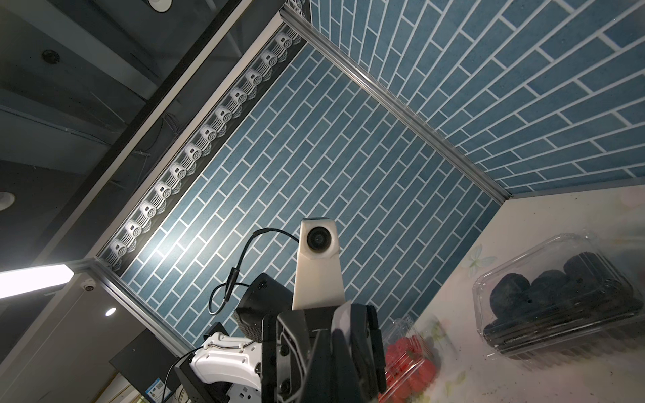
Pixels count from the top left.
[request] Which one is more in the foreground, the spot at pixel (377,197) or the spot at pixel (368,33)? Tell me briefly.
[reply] The spot at pixel (368,33) is closest.
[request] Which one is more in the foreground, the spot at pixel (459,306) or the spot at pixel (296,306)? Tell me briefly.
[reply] The spot at pixel (296,306) is closest.
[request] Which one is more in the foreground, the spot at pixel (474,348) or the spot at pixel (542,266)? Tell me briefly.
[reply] The spot at pixel (542,266) is closest.
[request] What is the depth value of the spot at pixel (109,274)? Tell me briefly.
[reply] Its depth is about 0.744 m.
